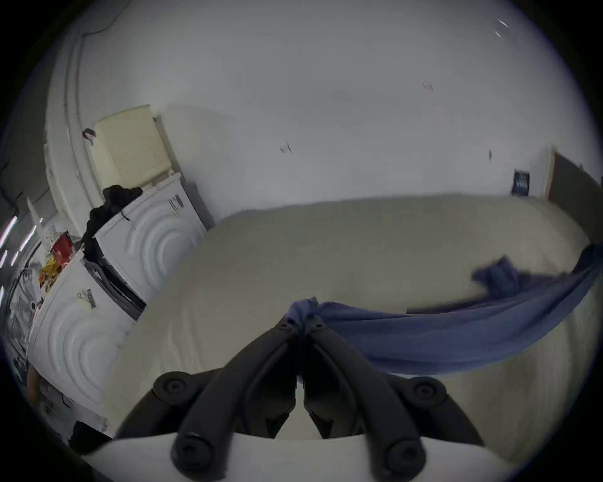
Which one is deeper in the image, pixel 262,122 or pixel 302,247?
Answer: pixel 262,122
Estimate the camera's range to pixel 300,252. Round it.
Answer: 0.53 metres
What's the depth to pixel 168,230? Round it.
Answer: 0.73 metres
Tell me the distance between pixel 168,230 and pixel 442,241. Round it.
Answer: 1.11 metres
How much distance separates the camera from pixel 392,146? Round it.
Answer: 0.60 metres
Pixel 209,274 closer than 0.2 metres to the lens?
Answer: no
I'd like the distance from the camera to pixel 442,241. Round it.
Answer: 0.40 metres
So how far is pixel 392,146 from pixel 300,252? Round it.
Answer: 0.56 metres
